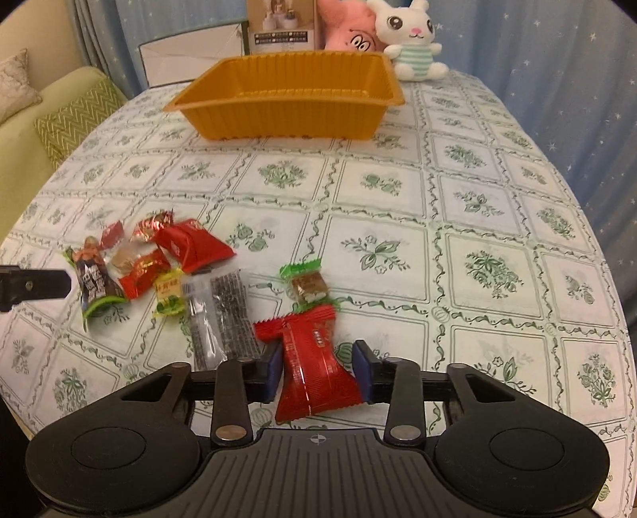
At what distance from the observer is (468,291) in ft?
0.664

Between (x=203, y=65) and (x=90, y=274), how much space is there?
1.753 feet

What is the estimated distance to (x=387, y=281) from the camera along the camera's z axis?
0.690ft

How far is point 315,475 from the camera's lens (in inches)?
1.80

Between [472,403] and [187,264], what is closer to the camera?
[472,403]

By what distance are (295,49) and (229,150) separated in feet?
1.093

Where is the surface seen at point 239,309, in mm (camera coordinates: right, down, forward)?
(-49, 21, 181)

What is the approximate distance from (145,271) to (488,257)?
27.7 centimetres

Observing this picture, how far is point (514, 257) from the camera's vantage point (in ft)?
0.720

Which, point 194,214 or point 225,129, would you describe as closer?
point 194,214

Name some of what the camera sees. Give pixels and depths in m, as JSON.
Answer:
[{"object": "tablecloth", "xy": [398, 207], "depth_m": 0.254}, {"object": "orange tray", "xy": [287, 99], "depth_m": 0.259}, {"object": "red candy packet", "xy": [314, 366], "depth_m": 0.143}]

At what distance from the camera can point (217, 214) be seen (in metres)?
0.258

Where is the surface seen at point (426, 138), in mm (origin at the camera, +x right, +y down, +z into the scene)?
(136, -172, 328)

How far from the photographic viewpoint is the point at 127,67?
3.056 ft

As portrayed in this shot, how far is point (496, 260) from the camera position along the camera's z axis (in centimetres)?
21.8

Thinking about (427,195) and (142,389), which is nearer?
(142,389)

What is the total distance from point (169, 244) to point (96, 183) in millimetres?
230

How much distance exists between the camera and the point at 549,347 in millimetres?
170
